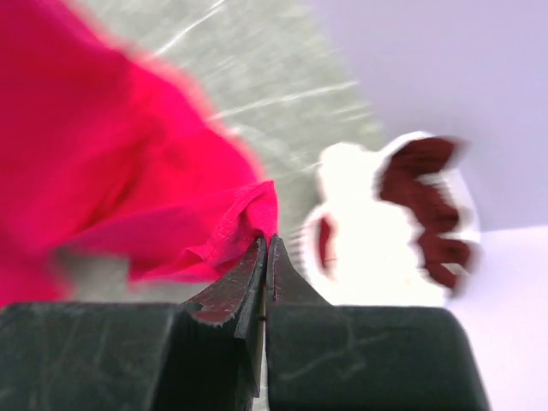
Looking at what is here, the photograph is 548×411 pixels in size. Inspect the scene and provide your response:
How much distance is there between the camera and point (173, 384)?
34 mm

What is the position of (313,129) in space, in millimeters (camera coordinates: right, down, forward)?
(55, -123, 561)

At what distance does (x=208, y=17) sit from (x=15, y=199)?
35.8 cm

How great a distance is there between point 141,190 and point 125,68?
131 millimetres

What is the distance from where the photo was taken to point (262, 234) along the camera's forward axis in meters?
0.15

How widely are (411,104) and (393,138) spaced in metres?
0.08

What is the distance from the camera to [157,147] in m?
0.35

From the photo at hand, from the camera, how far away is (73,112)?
33.2cm

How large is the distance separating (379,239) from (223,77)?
315mm

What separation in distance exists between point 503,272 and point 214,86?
514mm

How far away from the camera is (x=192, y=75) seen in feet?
1.52

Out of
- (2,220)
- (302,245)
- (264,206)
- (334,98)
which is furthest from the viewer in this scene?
(334,98)

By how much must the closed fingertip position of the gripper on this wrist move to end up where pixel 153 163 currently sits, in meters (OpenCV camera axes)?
(-0.127, -0.060, 0.201)

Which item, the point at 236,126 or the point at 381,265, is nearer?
the point at 381,265

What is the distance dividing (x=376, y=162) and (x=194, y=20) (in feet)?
1.09

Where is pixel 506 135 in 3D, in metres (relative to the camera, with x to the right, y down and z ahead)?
(0.346, -0.104, 0.511)

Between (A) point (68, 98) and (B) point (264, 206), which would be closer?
(B) point (264, 206)

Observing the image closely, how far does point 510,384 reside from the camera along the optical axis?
365 millimetres

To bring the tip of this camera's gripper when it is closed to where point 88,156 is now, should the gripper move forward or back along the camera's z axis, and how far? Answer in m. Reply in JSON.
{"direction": "forward", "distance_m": 0.186}

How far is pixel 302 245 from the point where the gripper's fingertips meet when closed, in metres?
0.27

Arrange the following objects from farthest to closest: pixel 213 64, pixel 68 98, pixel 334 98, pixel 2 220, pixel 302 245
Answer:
pixel 334 98 > pixel 213 64 > pixel 302 245 > pixel 68 98 > pixel 2 220

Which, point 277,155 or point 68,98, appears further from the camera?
point 277,155

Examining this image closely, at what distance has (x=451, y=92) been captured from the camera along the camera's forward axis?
1.731 ft

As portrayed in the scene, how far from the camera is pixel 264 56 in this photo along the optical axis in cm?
53.4

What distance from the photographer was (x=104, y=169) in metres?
0.34

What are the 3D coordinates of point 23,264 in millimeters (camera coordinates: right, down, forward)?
(-239, 56, 309)

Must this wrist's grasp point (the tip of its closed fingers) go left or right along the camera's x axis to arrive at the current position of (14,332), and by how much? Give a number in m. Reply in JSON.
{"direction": "left", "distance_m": 0.020}
